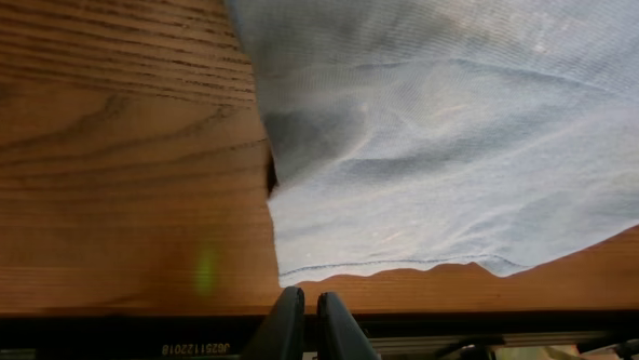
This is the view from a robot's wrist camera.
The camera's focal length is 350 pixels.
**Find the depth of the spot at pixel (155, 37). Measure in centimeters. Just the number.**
8.7

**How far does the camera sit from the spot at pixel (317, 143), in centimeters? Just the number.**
12.2

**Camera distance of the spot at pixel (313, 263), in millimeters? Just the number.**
200

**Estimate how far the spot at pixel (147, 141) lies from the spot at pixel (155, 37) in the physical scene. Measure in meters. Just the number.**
0.039

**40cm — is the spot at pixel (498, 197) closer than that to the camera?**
yes

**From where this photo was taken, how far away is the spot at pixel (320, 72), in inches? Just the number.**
3.9

